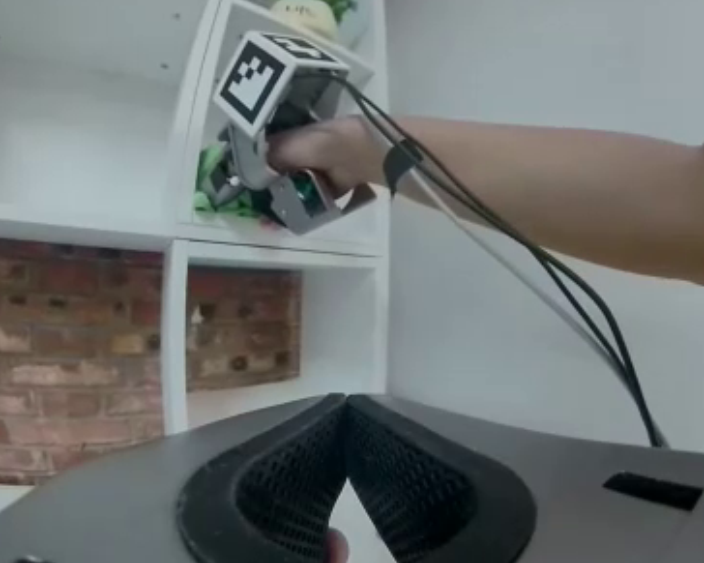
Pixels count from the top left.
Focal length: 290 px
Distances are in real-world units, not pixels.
(1) Give me the direct distance from the spot at [246, 140] to the spot at [291, 26].
Solution: 27.3cm
(2) Estimate how far from the lens the spot at [484, 273] is.
Solution: 66.8cm
(3) Using depth, how far is the spot at [312, 97] from the spot at [308, 368]?
Solution: 50.7cm
(4) Compute the depth of the spot at [312, 97] in camera coordinates.
Solution: 22.5cm
(5) Give me the direct distance from the spot at [246, 281] to the spot at [157, 4].
Solution: 52.2cm
(6) The spot at [246, 140] and the spot at [308, 368]: how much farther off is the second one?
Solution: 38.4cm
